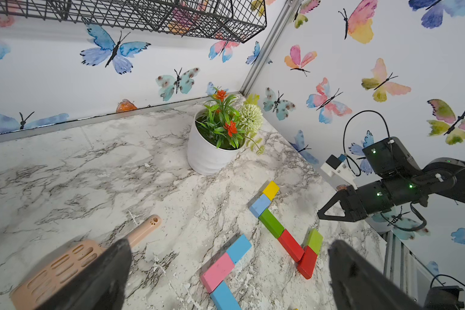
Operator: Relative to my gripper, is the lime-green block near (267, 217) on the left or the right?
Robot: right
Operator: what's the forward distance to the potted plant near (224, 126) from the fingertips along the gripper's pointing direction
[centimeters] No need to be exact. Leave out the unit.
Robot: 31
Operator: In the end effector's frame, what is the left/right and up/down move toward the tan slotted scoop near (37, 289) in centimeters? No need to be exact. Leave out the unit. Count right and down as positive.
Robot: [-24, +19]
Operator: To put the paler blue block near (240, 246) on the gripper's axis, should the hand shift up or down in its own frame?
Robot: down
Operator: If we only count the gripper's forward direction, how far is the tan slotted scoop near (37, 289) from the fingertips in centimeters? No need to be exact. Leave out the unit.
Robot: 8
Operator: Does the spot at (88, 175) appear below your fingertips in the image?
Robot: no
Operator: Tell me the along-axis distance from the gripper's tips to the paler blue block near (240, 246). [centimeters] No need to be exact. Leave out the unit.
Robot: 21
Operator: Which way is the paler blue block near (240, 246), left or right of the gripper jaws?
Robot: right
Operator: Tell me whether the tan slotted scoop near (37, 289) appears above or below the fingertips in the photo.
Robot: below
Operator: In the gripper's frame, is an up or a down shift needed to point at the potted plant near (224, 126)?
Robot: down
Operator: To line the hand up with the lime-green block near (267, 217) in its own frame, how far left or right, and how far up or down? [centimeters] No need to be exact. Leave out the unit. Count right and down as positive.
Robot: [+9, +30]
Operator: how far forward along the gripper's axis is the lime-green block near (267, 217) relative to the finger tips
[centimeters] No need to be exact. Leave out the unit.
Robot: 28
